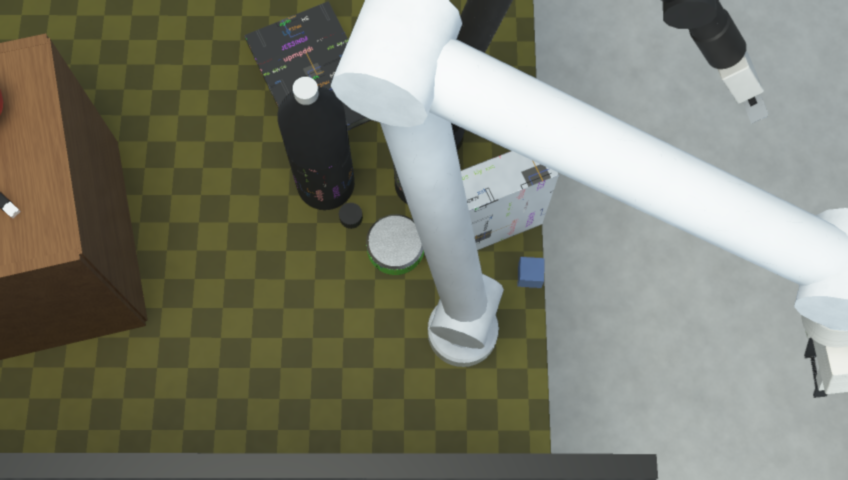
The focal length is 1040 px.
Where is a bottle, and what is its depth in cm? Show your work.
Position in the image: (317, 144)
Edges: (286, 152), (347, 134)
Size in the image = √((347 - 286)² + (152 - 134)²) = 64 px
Real size ≈ 8.6 cm
Distance from the camera = focal length × real size / size in the image = 1040 × 8.6 / 64 = 139.8 cm
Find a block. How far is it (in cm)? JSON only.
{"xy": [531, 272], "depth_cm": 149.0}
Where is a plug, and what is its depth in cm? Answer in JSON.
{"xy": [8, 206], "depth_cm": 120.7}
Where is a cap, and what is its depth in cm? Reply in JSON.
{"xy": [350, 215], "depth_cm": 153.3}
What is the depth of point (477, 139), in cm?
159.5
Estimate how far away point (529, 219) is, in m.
1.502
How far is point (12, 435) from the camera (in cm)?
144.4
